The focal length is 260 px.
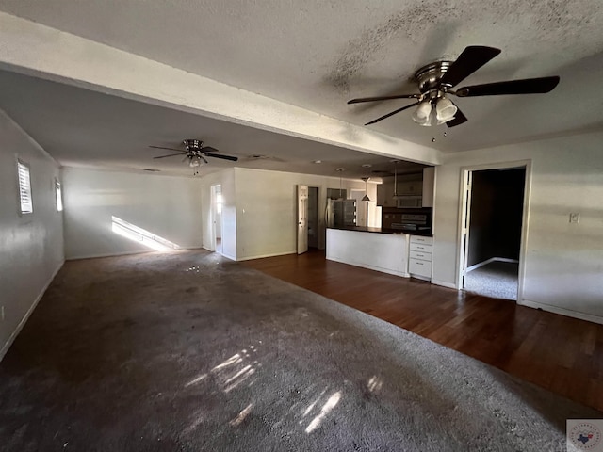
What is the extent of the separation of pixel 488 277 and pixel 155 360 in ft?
18.4

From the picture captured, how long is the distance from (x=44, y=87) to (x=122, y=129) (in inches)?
43.5

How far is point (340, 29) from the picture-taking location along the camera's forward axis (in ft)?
4.65

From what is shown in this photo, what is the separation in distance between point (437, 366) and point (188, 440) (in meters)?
1.91

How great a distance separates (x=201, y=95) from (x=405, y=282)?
4.18m

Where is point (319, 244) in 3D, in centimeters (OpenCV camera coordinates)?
(58, 58, 813)

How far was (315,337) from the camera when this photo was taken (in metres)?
2.63

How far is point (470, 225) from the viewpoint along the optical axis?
17.8ft

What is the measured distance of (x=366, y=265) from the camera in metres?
5.57

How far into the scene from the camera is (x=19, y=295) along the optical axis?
2.80 m

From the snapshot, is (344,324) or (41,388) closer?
(41,388)

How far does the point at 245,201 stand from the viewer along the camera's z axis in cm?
639

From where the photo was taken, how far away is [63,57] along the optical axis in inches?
56.9

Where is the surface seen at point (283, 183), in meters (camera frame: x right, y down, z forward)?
(-0.51, -1.18, 7.09)

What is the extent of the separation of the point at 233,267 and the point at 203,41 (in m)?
4.63

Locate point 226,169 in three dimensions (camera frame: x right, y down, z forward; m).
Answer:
(-1.90, -1.43, 6.53)

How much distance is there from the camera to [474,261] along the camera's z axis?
5.73m

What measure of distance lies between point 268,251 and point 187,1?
19.6 feet

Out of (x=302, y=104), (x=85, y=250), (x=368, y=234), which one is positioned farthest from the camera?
(x=85, y=250)

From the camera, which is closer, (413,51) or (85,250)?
(413,51)

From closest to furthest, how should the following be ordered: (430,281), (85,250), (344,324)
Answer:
(344,324) → (430,281) → (85,250)

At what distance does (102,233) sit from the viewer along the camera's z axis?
22.0ft

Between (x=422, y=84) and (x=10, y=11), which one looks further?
(x=422, y=84)
